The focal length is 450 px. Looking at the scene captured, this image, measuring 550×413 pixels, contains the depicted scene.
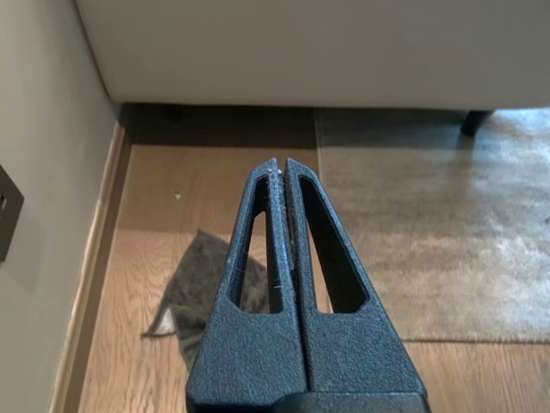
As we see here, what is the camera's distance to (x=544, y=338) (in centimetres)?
79.4

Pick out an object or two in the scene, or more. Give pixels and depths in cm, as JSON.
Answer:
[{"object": "cloth", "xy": [197, 291], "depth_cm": 79.6}]

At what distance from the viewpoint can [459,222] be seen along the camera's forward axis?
0.90 meters

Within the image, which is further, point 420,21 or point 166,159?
point 166,159

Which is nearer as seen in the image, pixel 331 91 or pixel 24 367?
pixel 24 367

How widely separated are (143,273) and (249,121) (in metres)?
0.42

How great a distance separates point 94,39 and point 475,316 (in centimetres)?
78.8

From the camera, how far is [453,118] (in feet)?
3.43

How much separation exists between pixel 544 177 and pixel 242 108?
0.66 metres

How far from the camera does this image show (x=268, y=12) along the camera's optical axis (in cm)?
67.6

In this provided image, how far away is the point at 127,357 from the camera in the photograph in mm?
731

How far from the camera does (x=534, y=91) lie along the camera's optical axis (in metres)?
0.83

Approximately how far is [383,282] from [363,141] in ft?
1.06

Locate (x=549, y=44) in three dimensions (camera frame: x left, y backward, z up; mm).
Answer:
(-437, -746, 260)

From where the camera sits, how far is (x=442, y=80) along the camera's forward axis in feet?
2.63

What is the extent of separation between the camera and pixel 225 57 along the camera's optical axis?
74.3 centimetres

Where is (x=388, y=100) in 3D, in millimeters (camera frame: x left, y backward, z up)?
(-207, -841, 194)

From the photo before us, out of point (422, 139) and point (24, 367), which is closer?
point (24, 367)
